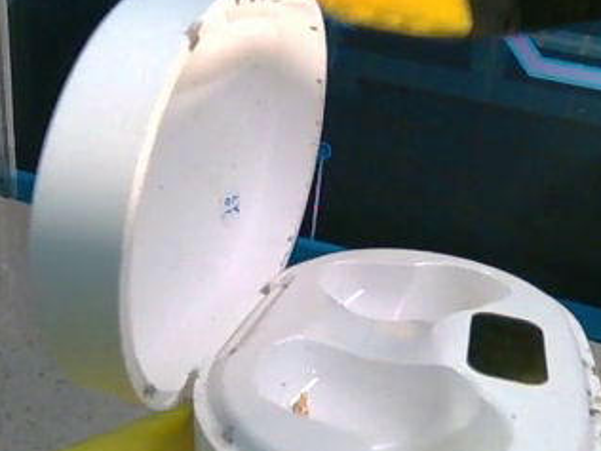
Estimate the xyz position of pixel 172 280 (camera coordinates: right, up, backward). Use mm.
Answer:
(-14, -6, -83)

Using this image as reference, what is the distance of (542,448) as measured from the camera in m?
0.061

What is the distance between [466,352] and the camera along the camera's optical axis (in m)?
0.074

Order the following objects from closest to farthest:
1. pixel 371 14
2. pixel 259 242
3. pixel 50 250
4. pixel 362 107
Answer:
pixel 50 250 → pixel 259 242 → pixel 371 14 → pixel 362 107

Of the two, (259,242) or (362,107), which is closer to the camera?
(259,242)

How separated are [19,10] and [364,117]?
0.368 meters

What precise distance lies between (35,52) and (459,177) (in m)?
0.450

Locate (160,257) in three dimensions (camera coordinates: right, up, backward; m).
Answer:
(-0.014, -0.003, -0.081)

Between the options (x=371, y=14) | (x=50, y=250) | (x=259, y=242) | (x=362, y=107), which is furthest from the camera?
(x=362, y=107)

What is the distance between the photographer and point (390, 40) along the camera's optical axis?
2.114 ft

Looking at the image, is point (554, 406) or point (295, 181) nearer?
point (554, 406)

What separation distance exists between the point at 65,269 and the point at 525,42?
1.981ft

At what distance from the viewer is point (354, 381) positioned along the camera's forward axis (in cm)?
7.1

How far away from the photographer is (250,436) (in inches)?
2.46

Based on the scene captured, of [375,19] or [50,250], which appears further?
[375,19]

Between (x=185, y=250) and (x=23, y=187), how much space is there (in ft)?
2.590

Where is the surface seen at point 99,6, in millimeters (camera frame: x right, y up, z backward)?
(-191, 211, -723)

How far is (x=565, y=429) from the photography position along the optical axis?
2.50 inches

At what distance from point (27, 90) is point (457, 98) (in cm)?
45.2

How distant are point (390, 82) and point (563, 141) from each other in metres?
0.163

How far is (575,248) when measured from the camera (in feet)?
2.175

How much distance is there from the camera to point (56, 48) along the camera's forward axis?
30.31 inches

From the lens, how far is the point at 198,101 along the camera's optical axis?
8.2 cm
